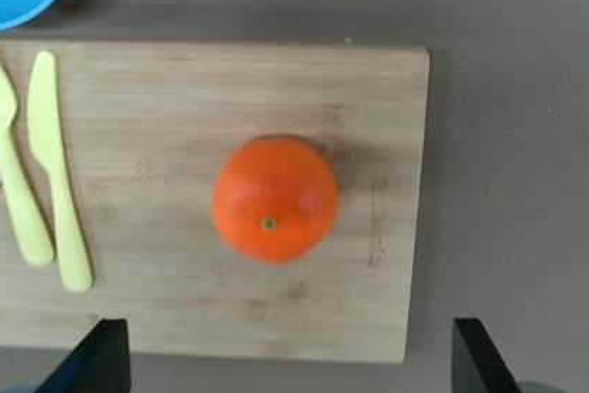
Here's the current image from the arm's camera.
[INFO] remaining stroke from the jaw tips to the cutting board at (153,287): 0.22 metres
[INFO] the cutting board at (153,287) lateral offset relative to the gripper: 0.11 metres left
[INFO] the orange at (274,198) distance from fingertips: 0.14 metres
